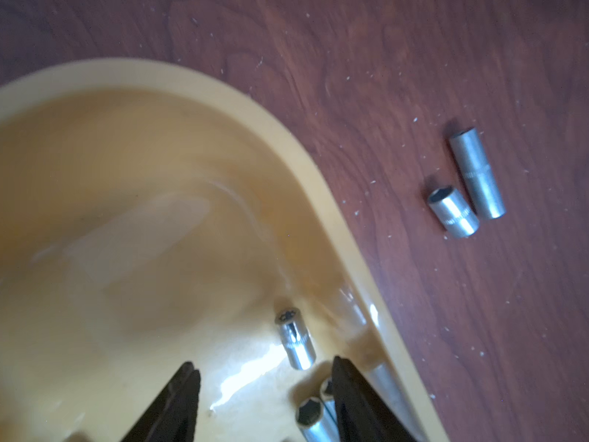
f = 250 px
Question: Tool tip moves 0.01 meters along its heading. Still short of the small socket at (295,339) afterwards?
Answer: yes

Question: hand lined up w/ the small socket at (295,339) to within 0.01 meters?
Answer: no

